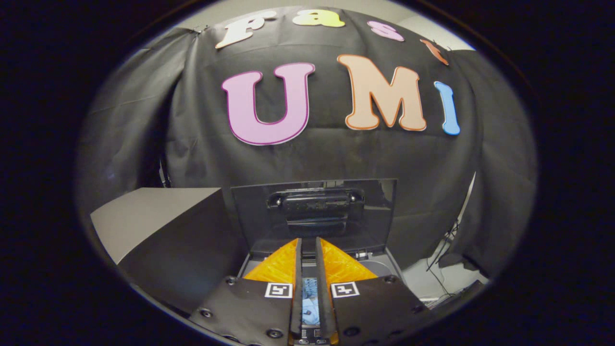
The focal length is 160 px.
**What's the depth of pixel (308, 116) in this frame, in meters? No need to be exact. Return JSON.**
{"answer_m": 0.42}

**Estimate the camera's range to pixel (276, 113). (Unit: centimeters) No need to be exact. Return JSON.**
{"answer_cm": 42}

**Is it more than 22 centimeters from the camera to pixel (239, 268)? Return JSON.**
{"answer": true}

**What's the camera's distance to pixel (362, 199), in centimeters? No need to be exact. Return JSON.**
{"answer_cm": 30}

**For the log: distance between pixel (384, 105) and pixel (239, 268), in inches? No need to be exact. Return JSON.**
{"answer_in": 26}

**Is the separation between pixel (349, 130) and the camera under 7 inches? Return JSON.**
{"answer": false}

